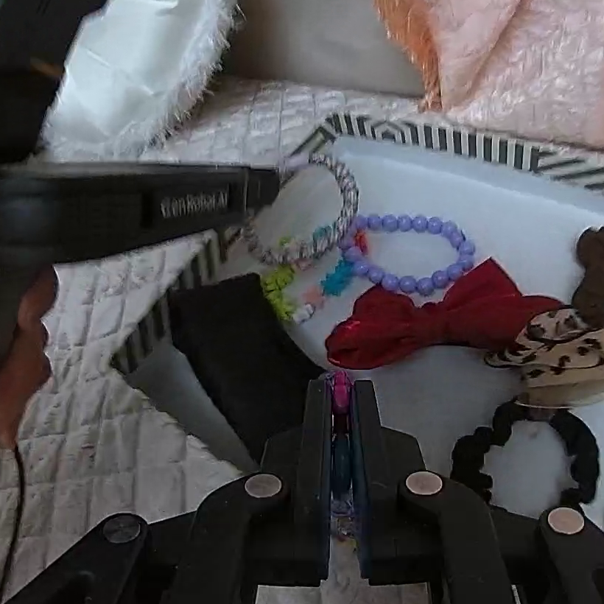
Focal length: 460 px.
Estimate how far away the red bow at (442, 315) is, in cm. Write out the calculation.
Physical size ~ 9.5 cm
Opposite edges: (325, 343), (532, 295)
Size in the image = sqrt((532 - 325)**2 + (343 - 295)**2) = 212 px
Distance = focal length * physical size / size in the image = 460 * 9.5 / 212 = 20.6 cm
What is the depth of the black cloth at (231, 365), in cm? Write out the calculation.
Physical size ~ 5.0 cm
Opposite edges: (201, 387), (283, 328)
Size in the image = sqrt((283 - 201)**2 + (387 - 328)**2) = 101 px
Distance = focal length * physical size / size in the image = 460 * 5.0 / 101 = 22.8 cm
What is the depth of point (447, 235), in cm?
25.9
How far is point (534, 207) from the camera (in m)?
0.26
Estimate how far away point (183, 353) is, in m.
0.23
